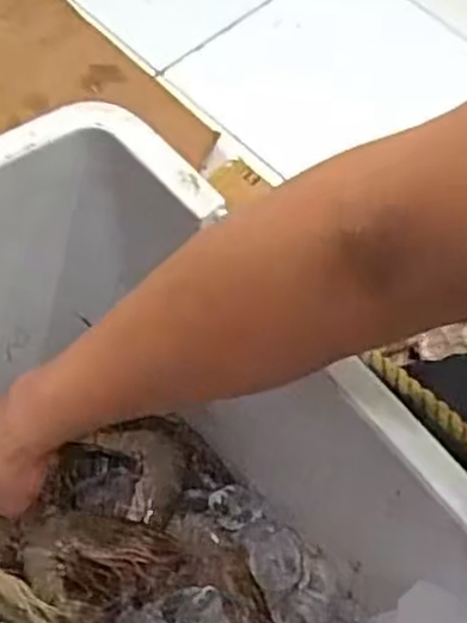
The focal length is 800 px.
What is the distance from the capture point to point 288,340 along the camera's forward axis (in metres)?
0.351

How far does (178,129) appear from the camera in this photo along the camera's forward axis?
925mm

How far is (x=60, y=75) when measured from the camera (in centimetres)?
96.3

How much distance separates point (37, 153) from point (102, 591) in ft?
0.998

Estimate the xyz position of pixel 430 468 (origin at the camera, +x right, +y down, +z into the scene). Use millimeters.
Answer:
(94, 77, 383)

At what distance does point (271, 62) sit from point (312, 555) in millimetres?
636

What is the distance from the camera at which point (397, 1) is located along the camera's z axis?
1049 millimetres

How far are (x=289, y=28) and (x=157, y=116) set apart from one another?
0.667 feet

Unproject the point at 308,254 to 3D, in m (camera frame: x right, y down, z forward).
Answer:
(0.029, -0.020, 0.326)

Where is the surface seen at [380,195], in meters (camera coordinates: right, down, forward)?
(0.052, -0.039, 0.308)

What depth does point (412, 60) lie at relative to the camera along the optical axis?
101.8 cm

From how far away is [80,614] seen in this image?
53.6 cm

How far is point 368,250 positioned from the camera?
1.022 ft

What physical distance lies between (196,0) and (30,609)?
0.891 m

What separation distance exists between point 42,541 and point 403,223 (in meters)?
0.384

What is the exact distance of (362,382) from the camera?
0.404m

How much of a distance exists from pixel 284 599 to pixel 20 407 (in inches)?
9.62

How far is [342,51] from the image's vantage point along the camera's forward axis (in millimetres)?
1005
